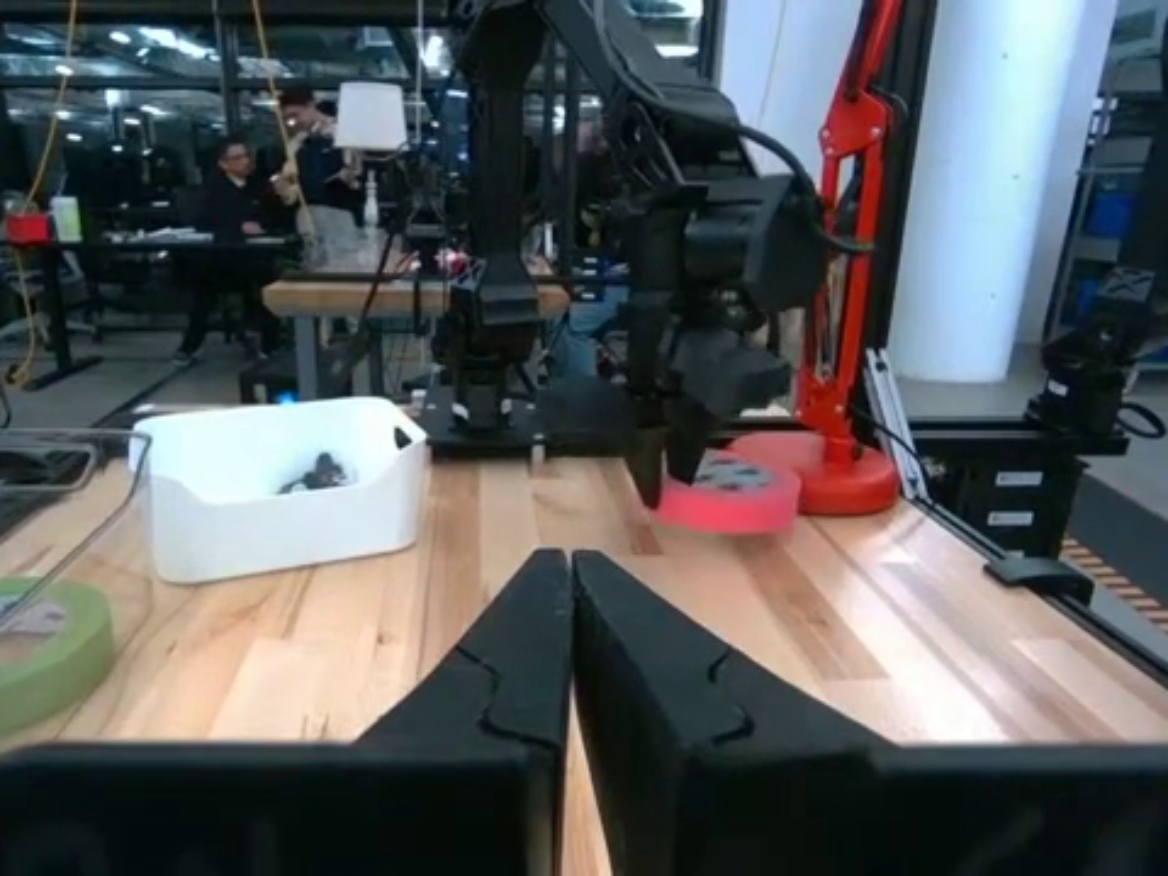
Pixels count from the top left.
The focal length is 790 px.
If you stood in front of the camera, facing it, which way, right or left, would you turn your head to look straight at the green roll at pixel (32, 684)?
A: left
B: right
B
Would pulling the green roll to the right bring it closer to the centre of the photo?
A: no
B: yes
B
